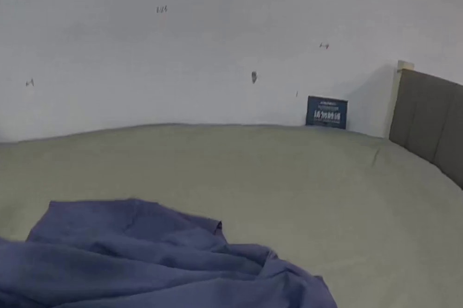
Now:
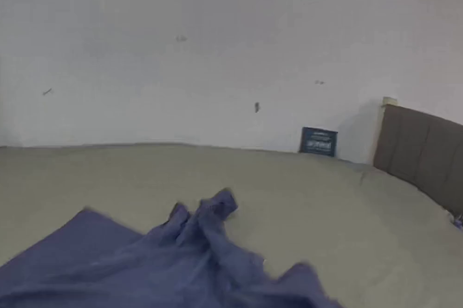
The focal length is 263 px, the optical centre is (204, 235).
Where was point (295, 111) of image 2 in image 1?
[298, 79]
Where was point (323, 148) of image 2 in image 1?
[332, 119]
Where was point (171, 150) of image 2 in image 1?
[159, 134]
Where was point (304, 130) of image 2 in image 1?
[310, 99]
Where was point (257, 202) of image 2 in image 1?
[240, 198]
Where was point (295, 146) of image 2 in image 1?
[300, 118]
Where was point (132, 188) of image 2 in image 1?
[103, 187]
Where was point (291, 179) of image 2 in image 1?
[289, 162]
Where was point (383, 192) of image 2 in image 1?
[399, 174]
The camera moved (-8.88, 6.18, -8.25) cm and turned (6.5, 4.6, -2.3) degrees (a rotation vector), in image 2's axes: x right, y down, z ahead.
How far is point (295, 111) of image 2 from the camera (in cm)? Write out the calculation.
Same point in image 1: (298, 79)
Lens distortion: too large to triangulate
Estimated depth ≈ 104.2 cm
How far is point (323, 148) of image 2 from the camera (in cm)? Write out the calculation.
Same point in image 1: (332, 119)
Lens distortion: too large to triangulate
Estimated depth ≈ 111.4 cm
